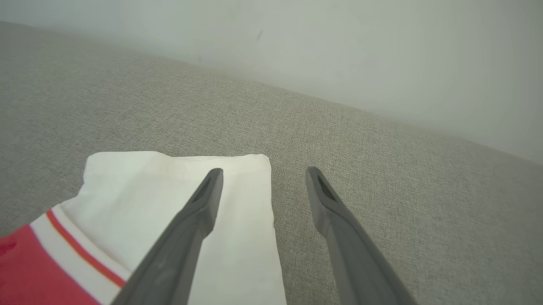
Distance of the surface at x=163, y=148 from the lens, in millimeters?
Approx. 176 mm.
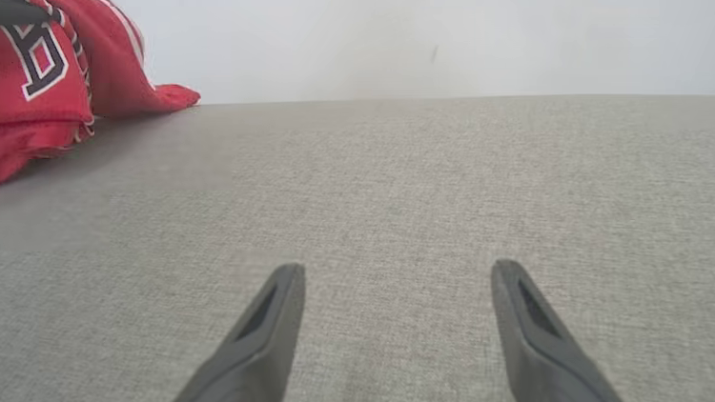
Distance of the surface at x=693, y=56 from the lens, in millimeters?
Approx. 447 mm.
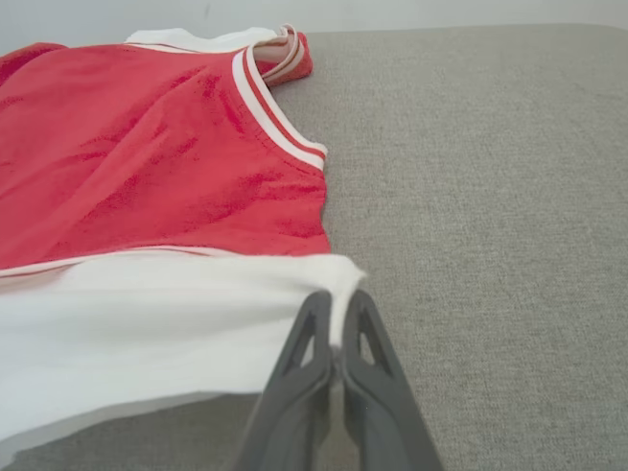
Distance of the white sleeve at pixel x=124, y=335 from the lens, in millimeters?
Approx. 141 mm.
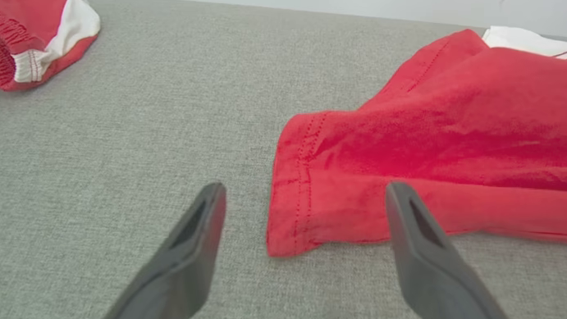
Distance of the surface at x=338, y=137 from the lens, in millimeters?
Approx. 199 mm.
